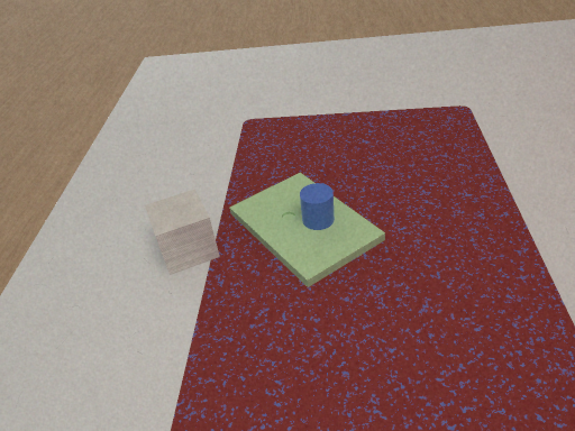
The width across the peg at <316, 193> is 3.5 cm.
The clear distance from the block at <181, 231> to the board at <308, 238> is 3.5 cm.
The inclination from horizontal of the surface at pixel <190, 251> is 90 deg.
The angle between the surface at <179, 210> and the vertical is 90 deg.
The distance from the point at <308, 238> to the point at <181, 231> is 13.1 cm.
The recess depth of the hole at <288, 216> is 0.3 cm.
